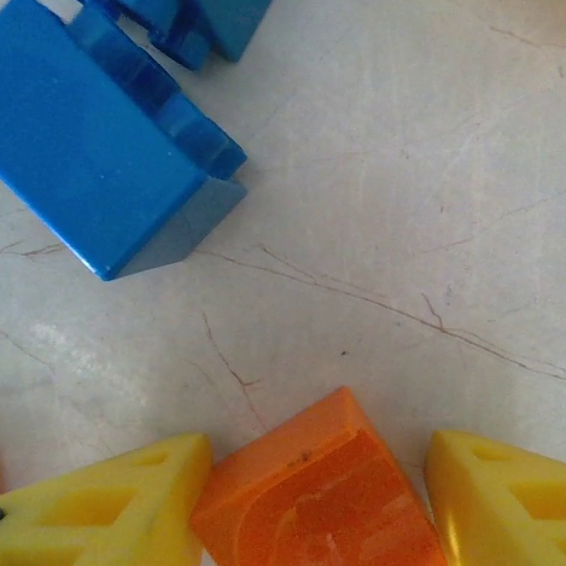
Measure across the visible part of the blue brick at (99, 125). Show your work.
True size ≈ 2.5 cm
Opposite edges: (25, 200), (159, 66)
Size in the image = √((159 − 25)² + (200 − 66)²) = 190 px
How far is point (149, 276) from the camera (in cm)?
9.1
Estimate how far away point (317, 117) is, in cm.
8.6
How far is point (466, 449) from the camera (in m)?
0.079
